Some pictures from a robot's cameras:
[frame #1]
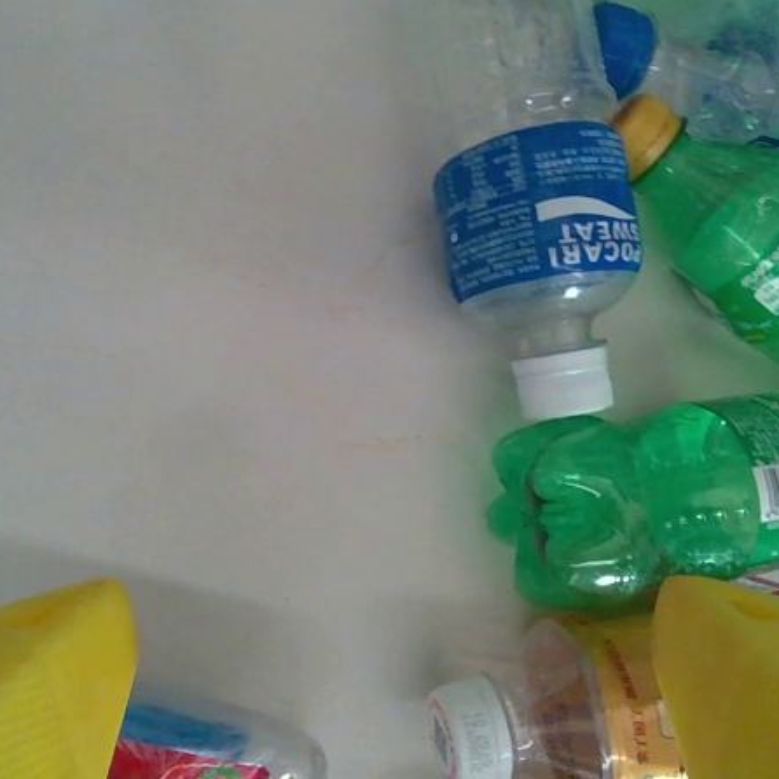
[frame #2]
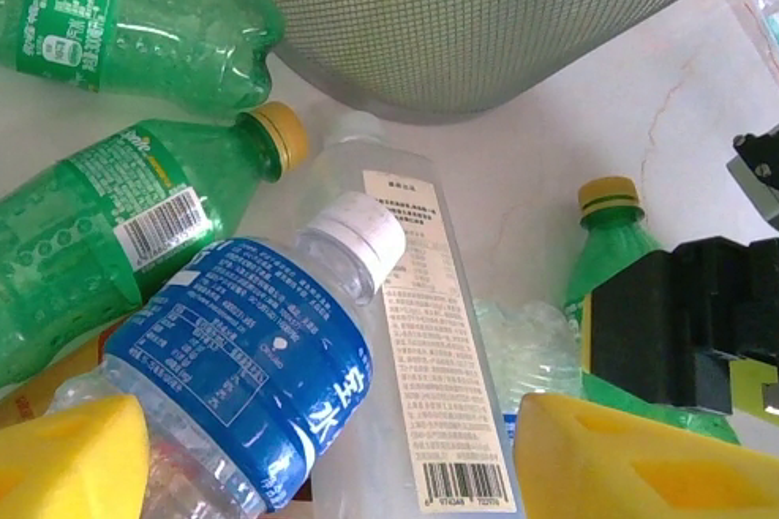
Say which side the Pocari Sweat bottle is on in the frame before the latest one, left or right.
Right.
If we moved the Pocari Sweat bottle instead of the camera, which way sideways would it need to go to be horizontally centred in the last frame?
Right.
